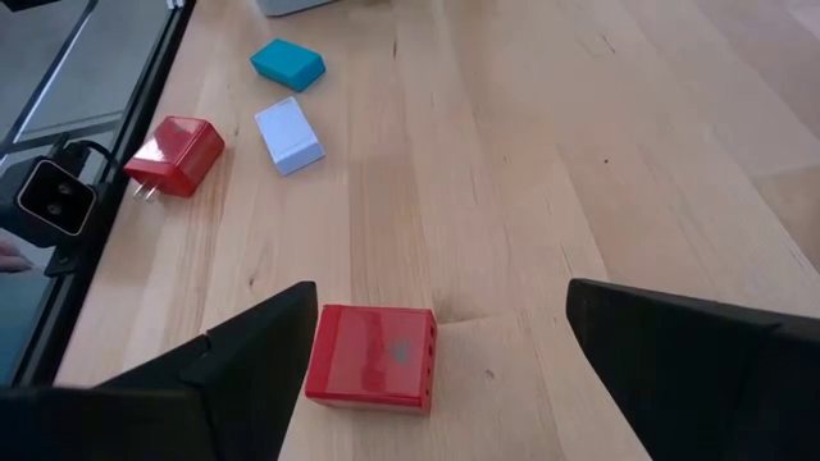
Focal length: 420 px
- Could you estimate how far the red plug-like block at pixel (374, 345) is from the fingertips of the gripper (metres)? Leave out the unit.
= 0.096
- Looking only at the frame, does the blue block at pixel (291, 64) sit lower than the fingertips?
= no
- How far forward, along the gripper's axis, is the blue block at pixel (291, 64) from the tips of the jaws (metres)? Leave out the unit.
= 0.287
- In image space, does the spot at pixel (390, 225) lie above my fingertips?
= yes
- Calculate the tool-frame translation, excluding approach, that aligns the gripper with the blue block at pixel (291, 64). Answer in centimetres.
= left by 11.2 and up by 6.3
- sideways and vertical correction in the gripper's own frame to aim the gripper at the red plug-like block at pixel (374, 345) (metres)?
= left by 0.027 and down by 0.063
